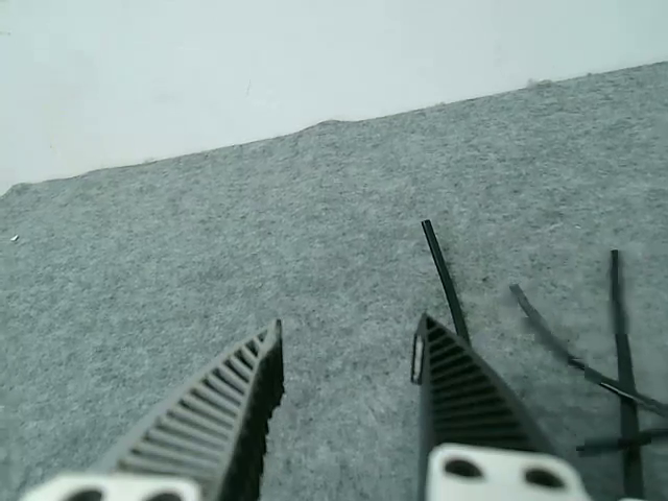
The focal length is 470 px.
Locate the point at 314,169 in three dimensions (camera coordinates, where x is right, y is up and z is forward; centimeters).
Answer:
(-1.4, 6.8, 39.2)

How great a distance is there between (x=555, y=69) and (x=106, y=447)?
0.430 meters

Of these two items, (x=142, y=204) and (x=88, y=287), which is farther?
(x=142, y=204)

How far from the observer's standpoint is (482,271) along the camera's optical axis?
26.8 cm

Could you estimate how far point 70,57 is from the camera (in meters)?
0.429

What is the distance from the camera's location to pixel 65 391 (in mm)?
276

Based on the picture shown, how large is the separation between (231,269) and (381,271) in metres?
0.106

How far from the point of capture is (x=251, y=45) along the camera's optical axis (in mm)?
410

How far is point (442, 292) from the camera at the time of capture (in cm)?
26.3

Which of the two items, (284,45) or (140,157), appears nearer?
(284,45)

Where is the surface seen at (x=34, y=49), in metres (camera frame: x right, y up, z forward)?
(-0.269, 0.183, 0.425)

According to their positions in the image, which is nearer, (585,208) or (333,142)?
(585,208)

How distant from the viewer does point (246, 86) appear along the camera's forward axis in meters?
0.432

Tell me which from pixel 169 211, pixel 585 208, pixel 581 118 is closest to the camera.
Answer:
pixel 585 208

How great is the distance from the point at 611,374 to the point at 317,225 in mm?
197

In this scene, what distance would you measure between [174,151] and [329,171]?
186mm

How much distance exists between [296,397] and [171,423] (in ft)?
0.508

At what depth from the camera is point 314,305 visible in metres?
0.278

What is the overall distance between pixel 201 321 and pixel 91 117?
29.0 centimetres

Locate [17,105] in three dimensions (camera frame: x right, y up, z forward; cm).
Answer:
(-30.9, 14.3, 46.2)

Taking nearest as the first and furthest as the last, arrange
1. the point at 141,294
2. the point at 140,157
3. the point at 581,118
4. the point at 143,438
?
the point at 143,438
the point at 141,294
the point at 581,118
the point at 140,157

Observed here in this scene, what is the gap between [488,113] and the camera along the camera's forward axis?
39.7 cm

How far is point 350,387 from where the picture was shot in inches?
9.13
